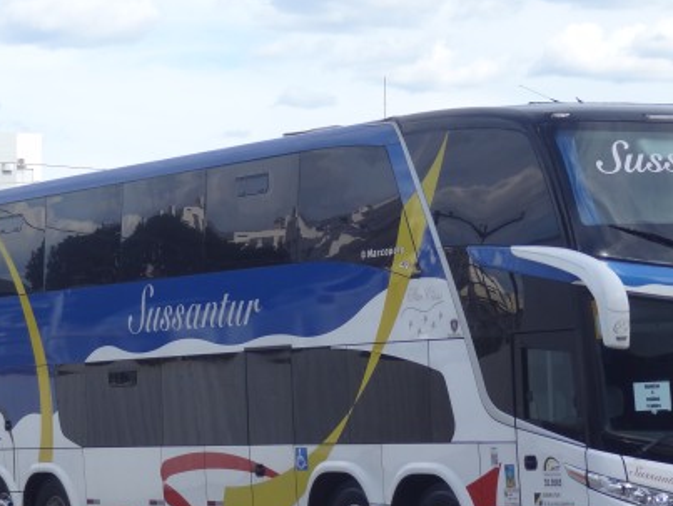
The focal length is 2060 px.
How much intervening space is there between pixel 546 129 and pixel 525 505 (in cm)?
292

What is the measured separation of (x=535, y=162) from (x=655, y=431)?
229 cm

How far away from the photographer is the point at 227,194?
1964cm

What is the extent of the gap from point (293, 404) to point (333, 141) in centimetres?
243

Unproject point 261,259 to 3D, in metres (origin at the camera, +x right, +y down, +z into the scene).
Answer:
(-0.69, 0.06, 19.07)

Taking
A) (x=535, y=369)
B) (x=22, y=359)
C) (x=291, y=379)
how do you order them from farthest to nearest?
(x=22, y=359)
(x=291, y=379)
(x=535, y=369)

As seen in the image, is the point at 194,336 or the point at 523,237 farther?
the point at 194,336

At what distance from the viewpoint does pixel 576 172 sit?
621 inches

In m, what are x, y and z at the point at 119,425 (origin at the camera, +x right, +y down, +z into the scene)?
(-2.25, 1.78, 21.41)

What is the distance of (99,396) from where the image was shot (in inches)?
854

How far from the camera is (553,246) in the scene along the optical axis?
15689 mm

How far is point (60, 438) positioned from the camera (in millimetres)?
22511

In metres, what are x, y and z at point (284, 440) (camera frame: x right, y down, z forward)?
(-0.47, 1.71, 18.85)

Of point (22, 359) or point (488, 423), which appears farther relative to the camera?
point (22, 359)

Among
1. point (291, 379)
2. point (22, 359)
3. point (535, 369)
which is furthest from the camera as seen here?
point (22, 359)

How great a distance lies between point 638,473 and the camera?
15.1 meters

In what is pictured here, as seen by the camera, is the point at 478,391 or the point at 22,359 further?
the point at 22,359

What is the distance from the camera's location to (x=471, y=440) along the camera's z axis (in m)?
16.5

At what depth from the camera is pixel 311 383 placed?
18.5 meters

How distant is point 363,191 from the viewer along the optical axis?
17716 mm

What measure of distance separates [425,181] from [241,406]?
358cm

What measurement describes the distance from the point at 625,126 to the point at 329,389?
3798 mm

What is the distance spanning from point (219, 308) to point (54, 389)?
3.55 metres
